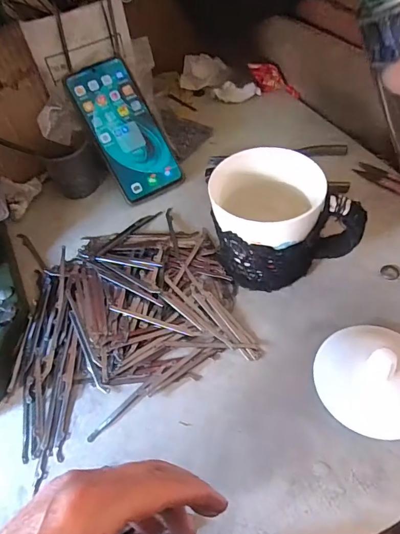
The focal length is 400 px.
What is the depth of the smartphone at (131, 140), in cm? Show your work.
Edge pixels: (90, 65), (158, 193)
Real span across the line of sight ≈ 16.7 cm
Apparent span = √((158 - 90)² + (193 - 65)²) = 145 px
Depth = focal length · real span / apparent span = 400 · 16.7 / 145 = 46.1 cm
